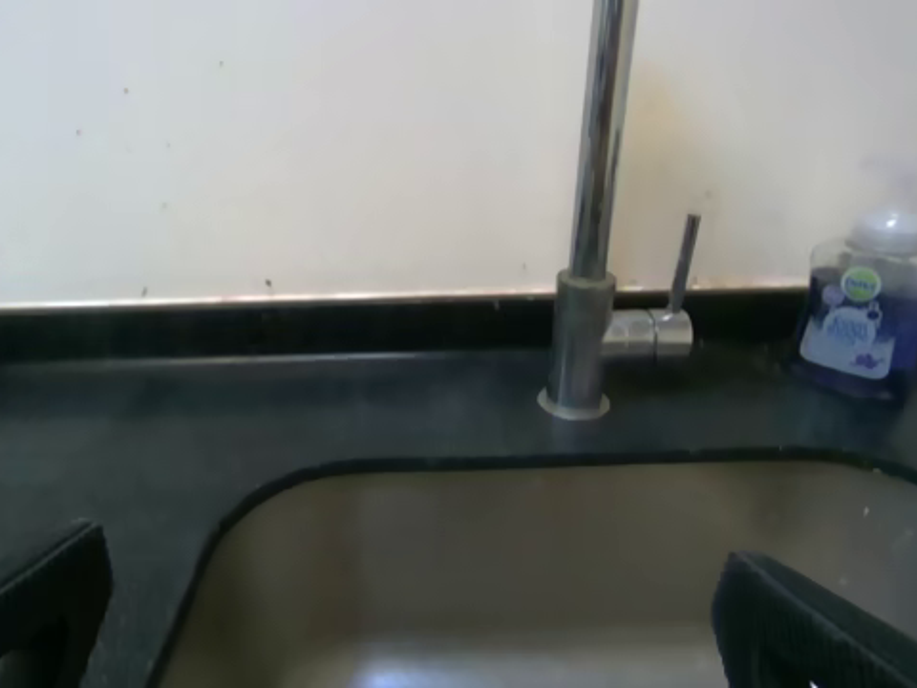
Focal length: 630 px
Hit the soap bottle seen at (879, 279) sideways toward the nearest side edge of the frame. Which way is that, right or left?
right
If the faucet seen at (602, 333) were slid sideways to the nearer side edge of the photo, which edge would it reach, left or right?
right
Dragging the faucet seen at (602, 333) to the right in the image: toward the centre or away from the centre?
away from the centre
